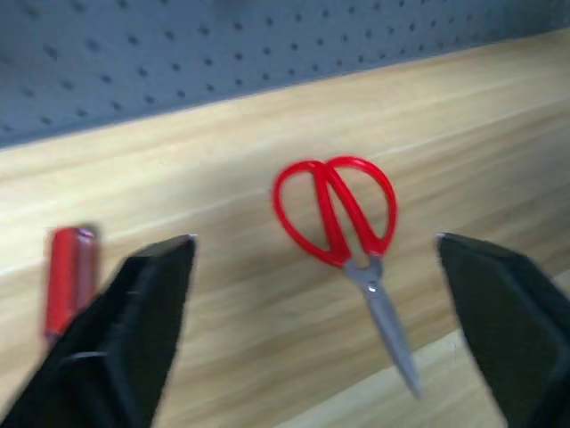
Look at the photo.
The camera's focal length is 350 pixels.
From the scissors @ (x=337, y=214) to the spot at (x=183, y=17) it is 17 cm.
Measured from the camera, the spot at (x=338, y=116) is 30 cm away.
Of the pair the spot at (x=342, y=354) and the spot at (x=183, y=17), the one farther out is the spot at (x=183, y=17).
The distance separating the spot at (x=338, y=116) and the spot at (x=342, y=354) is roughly 19 cm.
